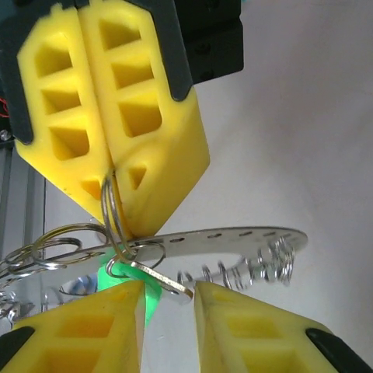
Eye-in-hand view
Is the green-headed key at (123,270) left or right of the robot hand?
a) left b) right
a
